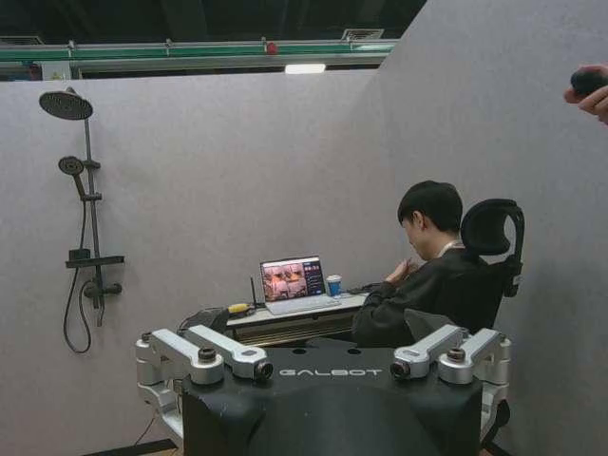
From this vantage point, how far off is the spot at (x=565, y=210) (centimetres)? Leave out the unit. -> 120
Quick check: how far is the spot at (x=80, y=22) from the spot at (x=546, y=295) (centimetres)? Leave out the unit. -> 527
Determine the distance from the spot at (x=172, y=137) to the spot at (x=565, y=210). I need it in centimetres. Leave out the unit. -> 201
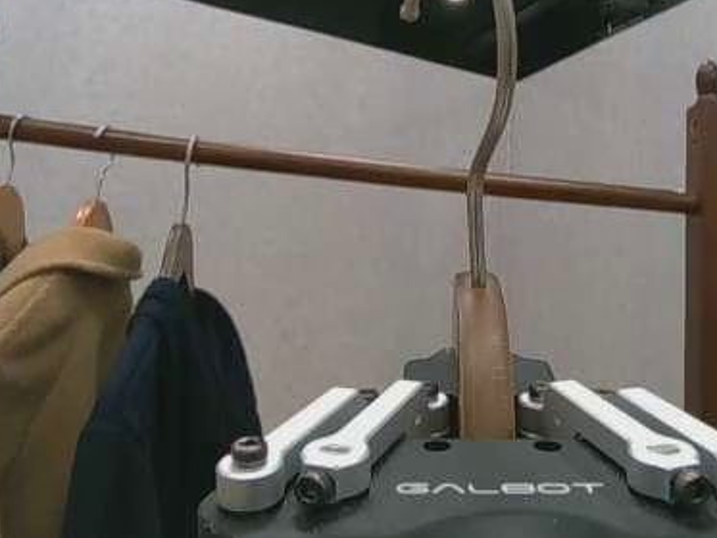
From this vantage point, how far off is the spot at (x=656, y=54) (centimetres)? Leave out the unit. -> 200
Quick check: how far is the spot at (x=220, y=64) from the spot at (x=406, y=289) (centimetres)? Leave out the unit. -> 94
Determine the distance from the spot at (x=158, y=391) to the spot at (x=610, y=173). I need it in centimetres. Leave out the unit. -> 175
